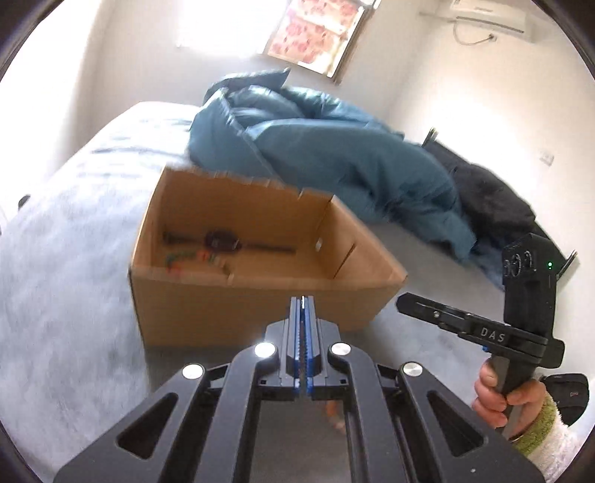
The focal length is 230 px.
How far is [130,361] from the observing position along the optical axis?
0.155 metres

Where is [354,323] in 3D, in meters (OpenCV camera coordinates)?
(0.077, 0.112, 0.291)

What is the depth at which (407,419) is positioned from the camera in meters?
0.049

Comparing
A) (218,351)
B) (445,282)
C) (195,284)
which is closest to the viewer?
(195,284)

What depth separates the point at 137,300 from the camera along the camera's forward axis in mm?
135

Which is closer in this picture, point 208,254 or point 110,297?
point 110,297

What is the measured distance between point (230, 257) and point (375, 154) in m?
0.466

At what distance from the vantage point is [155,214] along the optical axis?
237mm

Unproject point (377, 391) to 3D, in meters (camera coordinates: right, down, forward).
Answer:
(0.024, 0.044, 0.055)

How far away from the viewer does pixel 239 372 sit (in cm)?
6.4

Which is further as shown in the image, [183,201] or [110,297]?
[183,201]

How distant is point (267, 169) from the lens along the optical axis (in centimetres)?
52.1

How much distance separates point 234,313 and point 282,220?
24.5 cm

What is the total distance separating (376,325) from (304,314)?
27.8 cm

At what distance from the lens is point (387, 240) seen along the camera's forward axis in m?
0.656

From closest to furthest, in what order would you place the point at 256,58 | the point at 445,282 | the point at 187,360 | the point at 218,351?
1. the point at 187,360
2. the point at 218,351
3. the point at 445,282
4. the point at 256,58

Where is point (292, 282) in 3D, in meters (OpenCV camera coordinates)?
(-0.004, 0.033, 0.183)

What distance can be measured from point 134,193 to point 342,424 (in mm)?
499

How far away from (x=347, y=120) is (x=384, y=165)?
21.8cm

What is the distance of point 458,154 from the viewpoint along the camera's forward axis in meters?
1.332

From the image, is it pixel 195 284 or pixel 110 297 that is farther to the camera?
pixel 110 297

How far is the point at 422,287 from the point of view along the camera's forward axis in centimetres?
49.6

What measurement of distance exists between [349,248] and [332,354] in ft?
0.960
